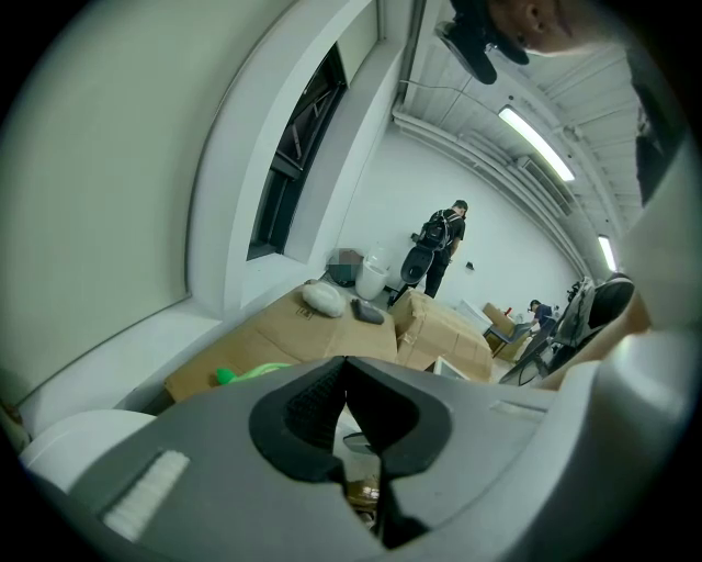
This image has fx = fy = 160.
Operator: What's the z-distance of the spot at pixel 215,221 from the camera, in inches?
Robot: 15.3 inches
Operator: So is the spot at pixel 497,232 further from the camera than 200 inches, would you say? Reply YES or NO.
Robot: NO
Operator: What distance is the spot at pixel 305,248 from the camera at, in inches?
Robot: 50.0 inches
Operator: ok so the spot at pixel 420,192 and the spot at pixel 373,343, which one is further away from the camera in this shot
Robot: the spot at pixel 420,192
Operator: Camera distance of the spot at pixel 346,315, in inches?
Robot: 26.2 inches
